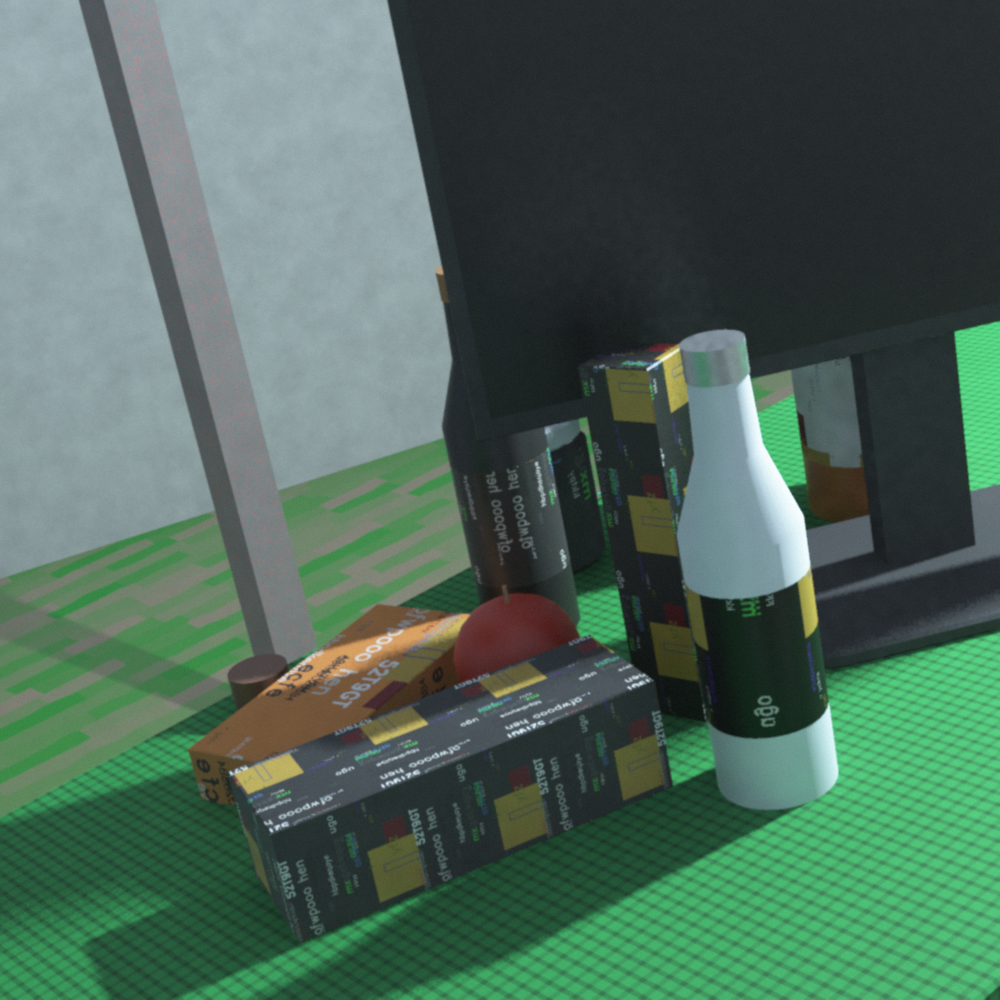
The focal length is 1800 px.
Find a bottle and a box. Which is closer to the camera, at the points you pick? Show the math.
Bottle: pixel (750, 594), depth: about 83.1 cm
Box: pixel (647, 507), depth: about 92.7 cm
Comparison: 83.1 < 92.7
Closer: bottle
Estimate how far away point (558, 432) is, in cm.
113.6
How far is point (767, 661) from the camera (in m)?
0.844
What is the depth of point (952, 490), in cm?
106.4
